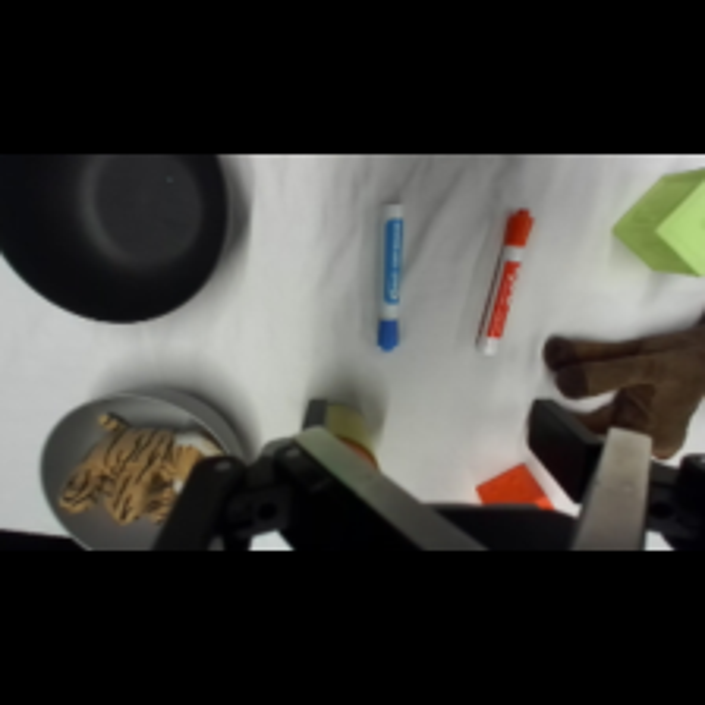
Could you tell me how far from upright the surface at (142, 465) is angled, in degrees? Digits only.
60
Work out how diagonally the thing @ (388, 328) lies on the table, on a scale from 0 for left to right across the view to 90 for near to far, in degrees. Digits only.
89
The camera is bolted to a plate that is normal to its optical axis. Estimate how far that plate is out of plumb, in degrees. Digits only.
75
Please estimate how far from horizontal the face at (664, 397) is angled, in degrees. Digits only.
14
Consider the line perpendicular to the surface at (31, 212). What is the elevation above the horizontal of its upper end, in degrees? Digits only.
26
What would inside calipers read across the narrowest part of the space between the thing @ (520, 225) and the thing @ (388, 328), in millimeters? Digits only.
71
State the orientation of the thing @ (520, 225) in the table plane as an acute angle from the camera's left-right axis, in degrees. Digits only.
80
